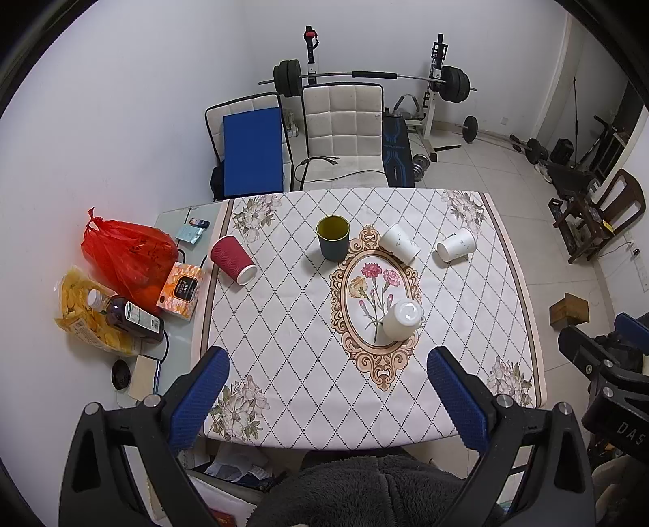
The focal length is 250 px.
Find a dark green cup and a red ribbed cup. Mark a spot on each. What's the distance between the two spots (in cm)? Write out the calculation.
Dark green cup: at (332, 229), depth ≈ 55.6 cm
Red ribbed cup: at (228, 255), depth ≈ 55.3 cm
Difference in the image plane ≈ 25.1 cm
Depth difference = 55.6 - 55.3 = 0.3 cm
Straight-line distance = √(difference in the image plane² + depth difference²) = √(25.1² + 0.3²) = 25.1 cm
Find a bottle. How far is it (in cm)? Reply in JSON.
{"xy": [122, 313], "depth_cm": 40.5}
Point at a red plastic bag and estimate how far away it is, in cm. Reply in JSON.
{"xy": [136, 257], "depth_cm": 49.9}
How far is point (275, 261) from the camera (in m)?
0.621
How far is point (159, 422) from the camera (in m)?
0.062
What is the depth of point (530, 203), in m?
1.578
